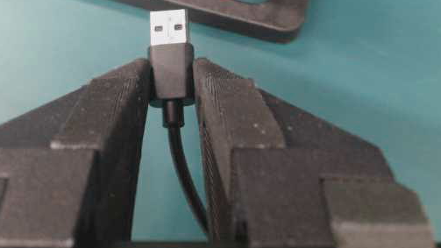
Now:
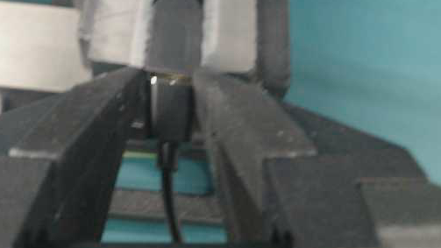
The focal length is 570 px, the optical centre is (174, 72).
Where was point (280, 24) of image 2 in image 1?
out of view
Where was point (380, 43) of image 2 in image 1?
out of view
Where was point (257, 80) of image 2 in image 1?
out of view
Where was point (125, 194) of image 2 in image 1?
out of view
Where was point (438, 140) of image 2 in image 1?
out of view
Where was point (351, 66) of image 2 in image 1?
out of view
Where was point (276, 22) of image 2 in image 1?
out of view
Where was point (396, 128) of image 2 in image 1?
out of view
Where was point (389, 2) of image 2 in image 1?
out of view
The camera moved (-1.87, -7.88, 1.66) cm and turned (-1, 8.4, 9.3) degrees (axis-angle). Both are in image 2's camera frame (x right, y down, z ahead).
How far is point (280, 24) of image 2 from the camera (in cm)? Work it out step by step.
Same point in image 1: out of view, so can't triangulate
Depth ≈ 19.8 cm
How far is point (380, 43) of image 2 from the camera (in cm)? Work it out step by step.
Same point in image 1: out of view, so can't triangulate
Depth ≈ 26.6 cm
